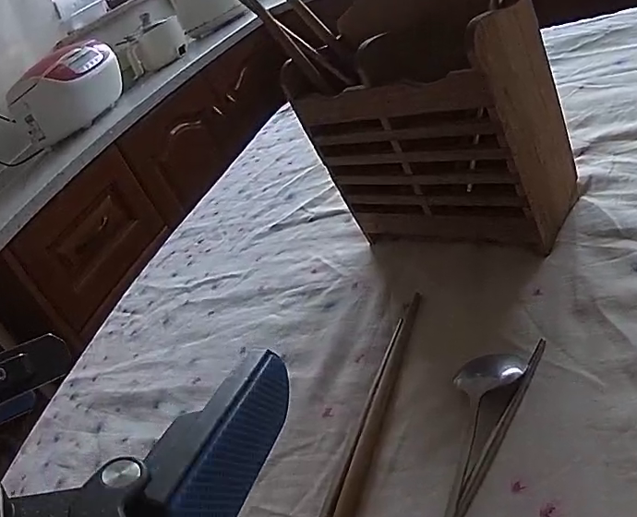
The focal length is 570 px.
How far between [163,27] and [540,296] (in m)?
1.584

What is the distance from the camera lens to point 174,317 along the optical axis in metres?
0.460

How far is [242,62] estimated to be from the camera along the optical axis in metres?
1.559

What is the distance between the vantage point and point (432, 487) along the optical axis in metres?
0.228

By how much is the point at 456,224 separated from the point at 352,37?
0.144m

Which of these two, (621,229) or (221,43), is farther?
(221,43)

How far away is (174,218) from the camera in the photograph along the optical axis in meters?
1.347

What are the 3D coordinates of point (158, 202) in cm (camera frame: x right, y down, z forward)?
(-38.4, -12.0, 130.8)

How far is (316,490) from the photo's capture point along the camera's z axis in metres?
0.258

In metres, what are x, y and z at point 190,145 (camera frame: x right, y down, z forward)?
(-0.333, -0.272, 1.402)

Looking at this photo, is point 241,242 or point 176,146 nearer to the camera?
point 241,242

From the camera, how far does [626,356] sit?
0.222 m

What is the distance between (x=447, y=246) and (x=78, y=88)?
1242mm

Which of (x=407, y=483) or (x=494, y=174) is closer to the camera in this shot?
(x=407, y=483)

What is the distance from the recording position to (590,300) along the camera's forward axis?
0.258 meters

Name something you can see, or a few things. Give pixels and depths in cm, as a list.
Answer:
- spoon (469, 419): 24.3 cm

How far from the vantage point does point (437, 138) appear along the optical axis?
0.976 feet

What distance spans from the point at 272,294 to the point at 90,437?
18.0 cm
